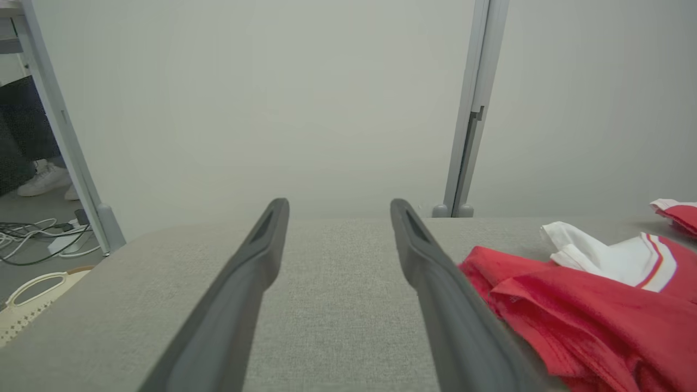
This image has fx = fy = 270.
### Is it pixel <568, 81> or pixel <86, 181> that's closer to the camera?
pixel <568, 81>

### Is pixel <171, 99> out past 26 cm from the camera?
yes

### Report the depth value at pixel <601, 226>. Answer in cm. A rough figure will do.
41 cm

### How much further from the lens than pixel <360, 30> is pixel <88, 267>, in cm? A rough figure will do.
9 cm

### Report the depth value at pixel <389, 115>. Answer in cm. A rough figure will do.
63 cm

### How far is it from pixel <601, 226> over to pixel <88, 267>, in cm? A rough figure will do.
109 cm

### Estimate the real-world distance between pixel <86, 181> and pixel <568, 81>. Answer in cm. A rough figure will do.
126 cm

